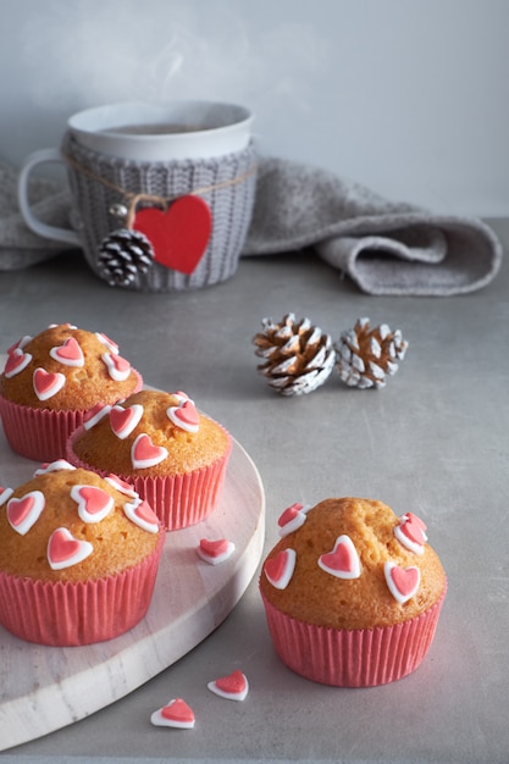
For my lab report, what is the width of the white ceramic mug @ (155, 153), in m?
~0.127 m
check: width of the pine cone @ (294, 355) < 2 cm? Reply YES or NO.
NO
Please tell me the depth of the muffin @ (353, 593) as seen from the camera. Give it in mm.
~577 mm
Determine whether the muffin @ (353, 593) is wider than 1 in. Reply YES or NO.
YES
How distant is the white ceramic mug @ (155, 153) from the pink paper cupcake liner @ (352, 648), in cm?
~36.0 cm
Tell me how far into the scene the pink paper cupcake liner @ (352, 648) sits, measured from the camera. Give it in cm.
~57.9 cm
